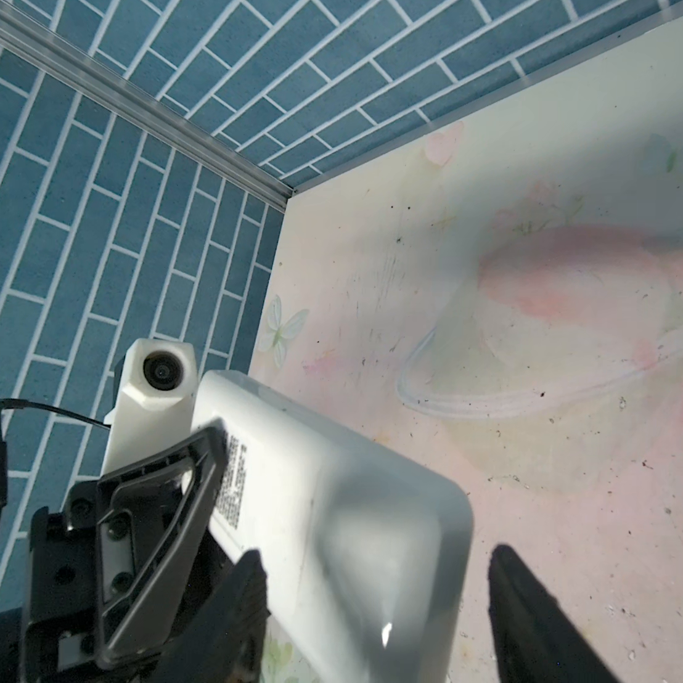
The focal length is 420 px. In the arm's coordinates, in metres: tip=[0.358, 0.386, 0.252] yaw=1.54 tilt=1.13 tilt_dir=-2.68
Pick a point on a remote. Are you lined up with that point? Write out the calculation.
Remote: at (331, 520)
Where the gripper would land if lowered straight down: (366, 569)
Offset right in the image ≈ -0.006 m
Offset up in the image ≈ 0.010 m
Image right, in the arm's axes = (cos(yaw), sin(yaw)) = (cos(1.54), sin(1.54)) = (0.031, 1.000)
Image up, in the arm's axes = (-sin(yaw), cos(yaw)) = (-1.000, 0.031)
Move = offset right × image right + offset up × image up = -0.006 × (0.031, 1.000) + 0.010 × (-1.000, 0.031) = (-0.010, -0.006) m
Target = tip + move = (0.358, 0.386) + (-0.010, -0.006) = (0.348, 0.380) m
Distance to move = √((-0.010)² + (-0.006)²) = 0.012 m
Lined up (within 0.02 m)? 0.012 < 0.02, so yes
